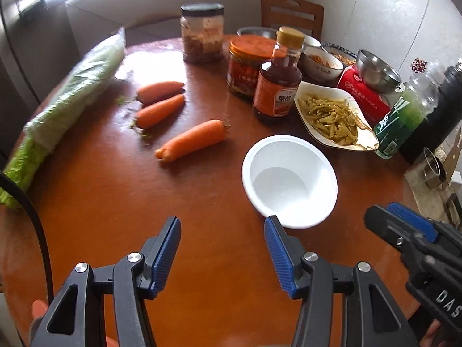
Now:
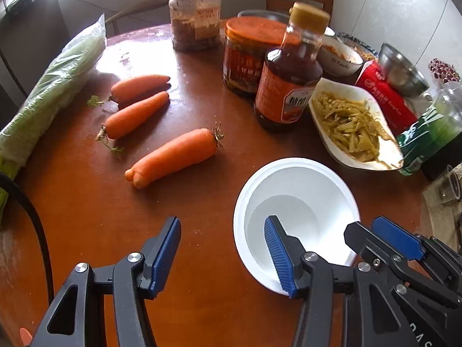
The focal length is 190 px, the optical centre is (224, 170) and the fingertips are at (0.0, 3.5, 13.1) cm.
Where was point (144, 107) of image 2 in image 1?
[167, 105]
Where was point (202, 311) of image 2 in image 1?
[216, 259]
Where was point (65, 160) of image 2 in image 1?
[96, 146]
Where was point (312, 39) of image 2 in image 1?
[293, 53]
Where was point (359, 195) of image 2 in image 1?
[338, 169]
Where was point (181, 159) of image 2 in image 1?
[201, 140]
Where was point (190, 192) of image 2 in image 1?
[206, 166]
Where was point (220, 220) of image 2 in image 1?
[229, 187]
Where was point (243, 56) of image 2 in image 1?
[243, 67]
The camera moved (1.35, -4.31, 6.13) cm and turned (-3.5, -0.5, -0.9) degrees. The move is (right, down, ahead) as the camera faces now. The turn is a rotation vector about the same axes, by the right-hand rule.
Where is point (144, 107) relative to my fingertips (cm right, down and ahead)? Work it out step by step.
Same point in image 1: (167, 105)
Lens distortion: too large to triangulate
Depth ≈ 21.0 cm
Right of the camera ≈ -9.8 cm
Down from the camera ≈ -7.8 cm
Offset = (right, down, depth) − fingertips = (-9.8, -7.8, 21.0) − (0.0, 3.5, 13.1) = (-9.8, -11.3, 7.9) cm
Is that point where the fingertips would close? no
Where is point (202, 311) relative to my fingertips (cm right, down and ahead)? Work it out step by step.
Same point in image 1: (216, 259)
Lens distortion: too large to triangulate
Depth ≈ 13.9 cm
Right of the camera ≈ -2.0 cm
Down from the camera ≈ 12.9 cm
Offset = (right, down, depth) − fingertips = (-2.0, 12.9, 13.9) − (0.0, 3.5, 13.1) = (-2.0, 9.4, 0.8) cm
Is that point where the fingertips would close? no
